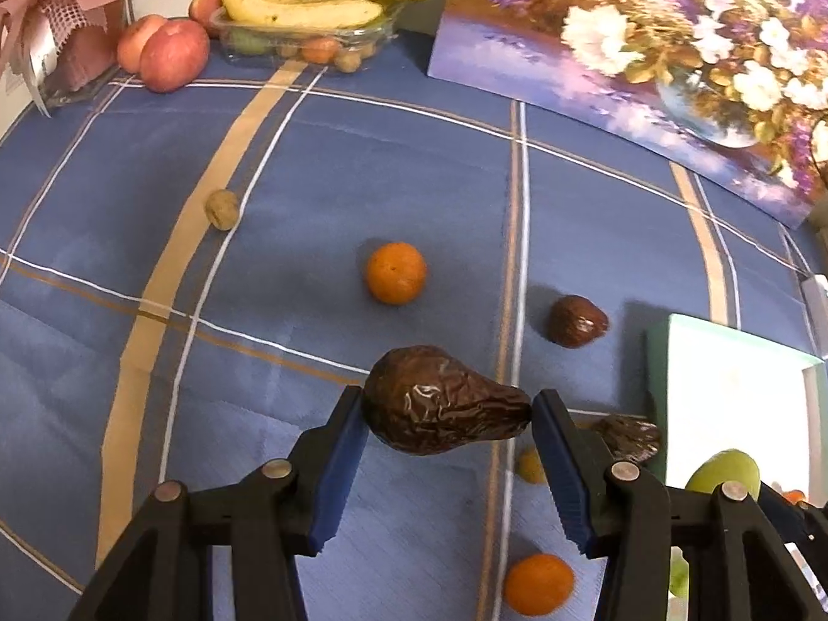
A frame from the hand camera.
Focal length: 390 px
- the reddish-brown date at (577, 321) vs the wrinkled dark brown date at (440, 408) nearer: the wrinkled dark brown date
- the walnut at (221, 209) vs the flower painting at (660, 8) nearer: the walnut
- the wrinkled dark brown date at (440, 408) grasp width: 2.9 cm
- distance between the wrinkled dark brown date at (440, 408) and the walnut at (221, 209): 20.3 cm
